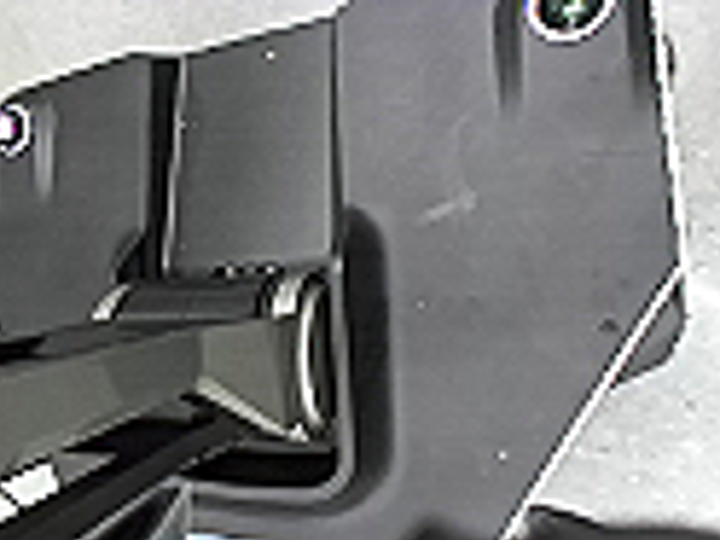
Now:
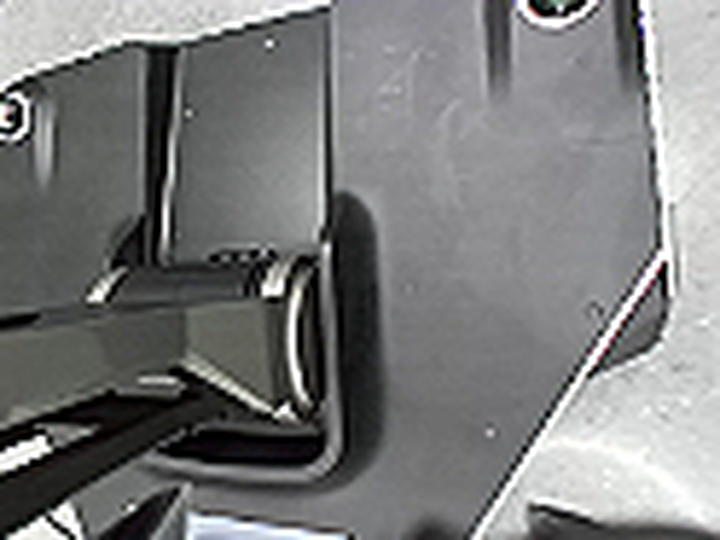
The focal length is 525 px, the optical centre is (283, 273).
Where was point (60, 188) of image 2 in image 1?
[61, 201]
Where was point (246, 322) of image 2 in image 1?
[258, 344]
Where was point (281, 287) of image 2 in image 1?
[293, 304]
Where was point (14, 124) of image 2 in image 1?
[14, 136]
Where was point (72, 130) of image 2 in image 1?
[73, 143]
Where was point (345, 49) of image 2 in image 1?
[351, 61]
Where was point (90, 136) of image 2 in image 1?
[91, 149]
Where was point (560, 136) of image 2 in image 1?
[572, 150]
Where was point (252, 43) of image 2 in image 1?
[256, 54]
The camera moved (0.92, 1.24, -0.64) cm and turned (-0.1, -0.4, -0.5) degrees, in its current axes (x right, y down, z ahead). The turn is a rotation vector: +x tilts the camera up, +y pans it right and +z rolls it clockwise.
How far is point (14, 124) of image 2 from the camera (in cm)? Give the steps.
Match in image 1: (14, 136)
Lens distortion: small
Corrected for the turn = (14, 136) rotated by (0.1, 0.4, 0.5) degrees = (20, 133)
Disparity in y = 133 - 124 = 9 px, too small to triangulate
Depth ≈ 57.4 cm
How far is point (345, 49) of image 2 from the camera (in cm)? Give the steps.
Match in image 1: (351, 61)
Lens distortion: small
Corrected for the turn = (351, 61) rotated by (0.1, 0.4, 0.5) degrees = (357, 60)
Disparity in x = 357 - 345 = 12 px
Pixels from centre = 357 - 283 = 74 px
Depth = (focal length × move right - pixels from centre × move ahead) / disparity = (525 × 0.92 - 74 × (-0.64)) / 12 = (483 - (-47.36)) / 12 = 530.36 / 12 = 44.2 cm
